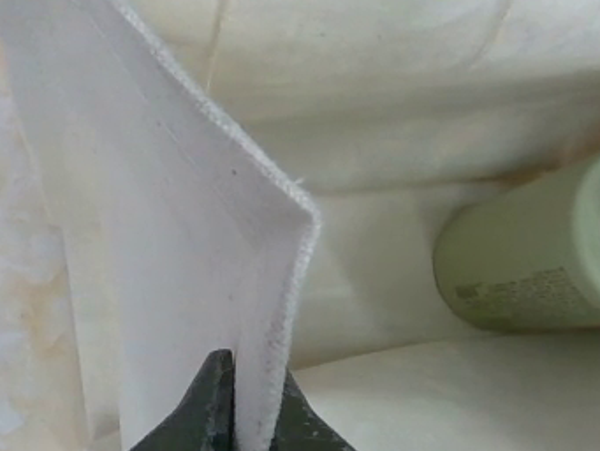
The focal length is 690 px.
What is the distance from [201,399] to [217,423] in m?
0.013

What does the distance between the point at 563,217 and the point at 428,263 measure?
10.9cm

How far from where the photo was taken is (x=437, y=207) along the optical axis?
37.2 centimetres

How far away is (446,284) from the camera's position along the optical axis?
0.357 m

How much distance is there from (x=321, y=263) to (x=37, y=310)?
14.2 cm

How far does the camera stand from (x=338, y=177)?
35.1 centimetres

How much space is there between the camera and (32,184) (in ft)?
1.081

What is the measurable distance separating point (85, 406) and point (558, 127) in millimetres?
255

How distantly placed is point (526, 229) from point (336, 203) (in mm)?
103

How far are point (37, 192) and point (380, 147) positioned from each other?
168mm

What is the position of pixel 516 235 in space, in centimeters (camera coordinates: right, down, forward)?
(9.1, 0.5, 29.8)

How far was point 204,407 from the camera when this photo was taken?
110 mm

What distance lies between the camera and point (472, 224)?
34.0 cm

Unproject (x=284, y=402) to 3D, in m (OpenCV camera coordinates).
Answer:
(-0.003, 0.030, 0.115)

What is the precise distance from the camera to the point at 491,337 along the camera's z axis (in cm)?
35.4

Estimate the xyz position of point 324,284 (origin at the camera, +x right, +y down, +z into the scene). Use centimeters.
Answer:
(1.2, 3.0, 35.1)

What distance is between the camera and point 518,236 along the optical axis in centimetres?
29.7

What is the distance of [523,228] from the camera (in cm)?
29.3
